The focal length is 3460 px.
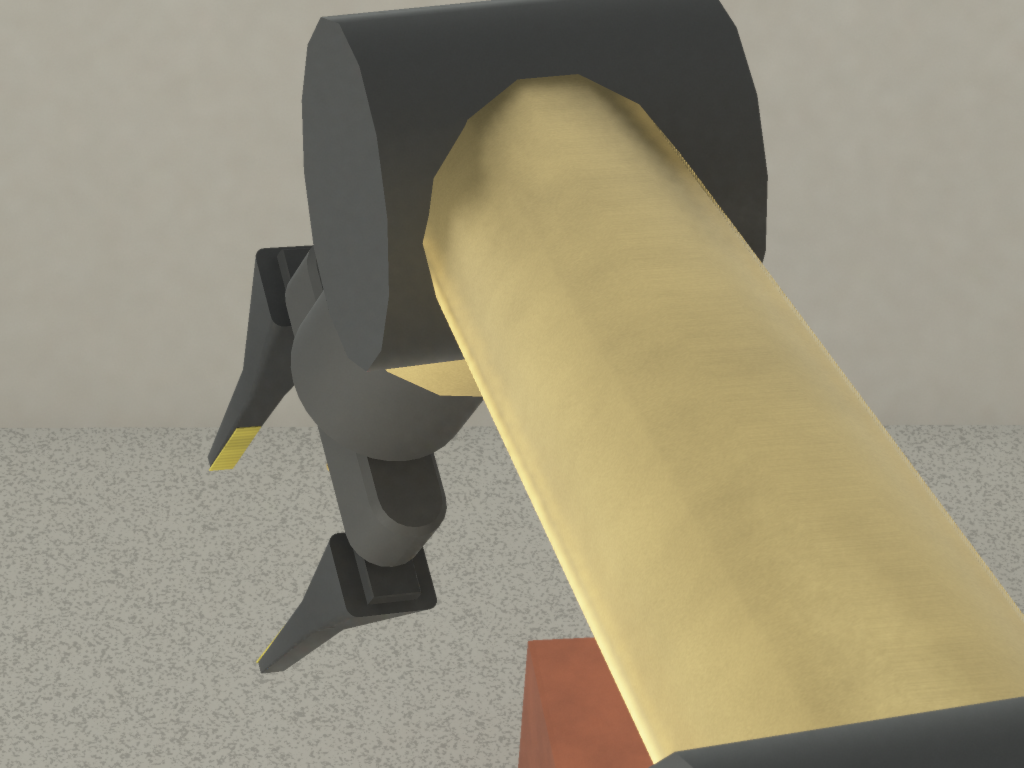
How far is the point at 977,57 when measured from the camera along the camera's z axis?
3225mm

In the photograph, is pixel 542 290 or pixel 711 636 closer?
pixel 711 636

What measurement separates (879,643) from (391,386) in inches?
18.34

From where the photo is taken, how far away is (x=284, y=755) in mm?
3032

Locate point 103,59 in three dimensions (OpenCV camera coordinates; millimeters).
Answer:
(-372, -295, 3151)

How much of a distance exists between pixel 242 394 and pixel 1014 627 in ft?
2.016

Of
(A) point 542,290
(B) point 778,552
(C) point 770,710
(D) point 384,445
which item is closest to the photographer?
(C) point 770,710

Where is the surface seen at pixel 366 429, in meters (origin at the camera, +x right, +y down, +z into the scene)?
(-0.047, 0.015, 1.121)

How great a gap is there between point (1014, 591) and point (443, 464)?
1.853ft

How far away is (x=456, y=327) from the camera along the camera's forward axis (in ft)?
3.096

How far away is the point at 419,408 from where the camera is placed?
1105mm

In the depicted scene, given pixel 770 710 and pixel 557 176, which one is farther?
pixel 557 176

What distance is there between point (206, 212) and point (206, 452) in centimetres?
25.6

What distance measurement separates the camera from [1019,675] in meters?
0.638

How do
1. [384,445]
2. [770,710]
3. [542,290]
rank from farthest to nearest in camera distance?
[384,445] > [542,290] > [770,710]

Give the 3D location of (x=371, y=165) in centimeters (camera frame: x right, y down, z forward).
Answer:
(-4.0, -6.2, 98.7)

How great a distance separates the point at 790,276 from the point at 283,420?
0.517 metres

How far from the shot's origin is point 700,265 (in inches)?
33.22

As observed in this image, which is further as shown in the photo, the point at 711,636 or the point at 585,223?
the point at 585,223

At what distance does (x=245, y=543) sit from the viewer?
3266mm

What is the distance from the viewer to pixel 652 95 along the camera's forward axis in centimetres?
100.0

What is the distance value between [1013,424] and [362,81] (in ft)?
8.412

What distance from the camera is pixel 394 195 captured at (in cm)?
97.8
